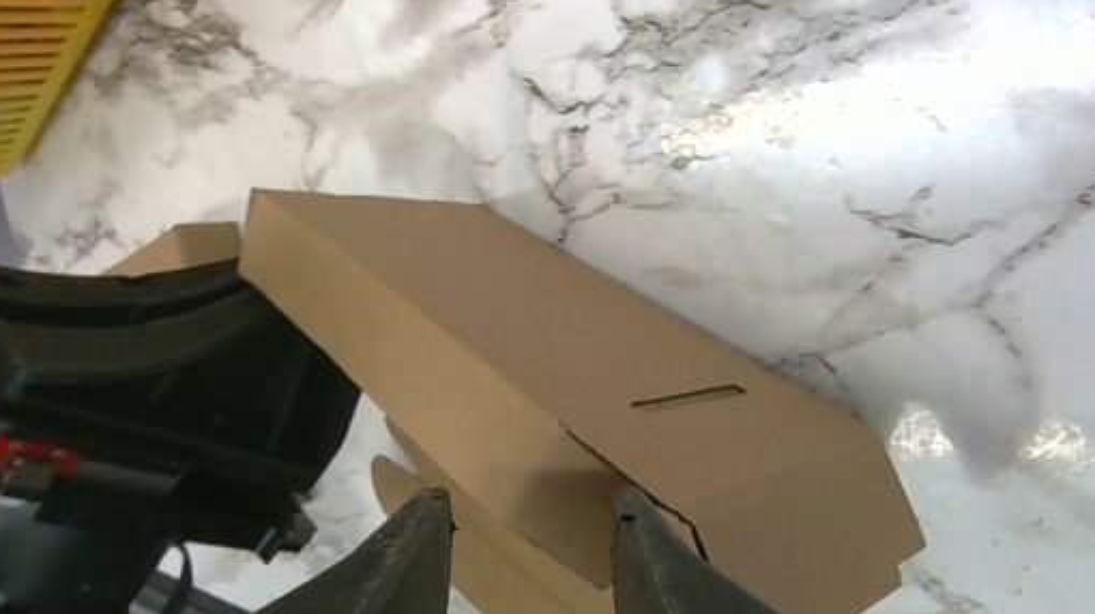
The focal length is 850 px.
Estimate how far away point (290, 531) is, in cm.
24.9
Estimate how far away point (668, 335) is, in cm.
22.4
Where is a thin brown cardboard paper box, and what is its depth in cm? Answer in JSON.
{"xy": [546, 383], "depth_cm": 17.3}
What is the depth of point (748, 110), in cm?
21.6
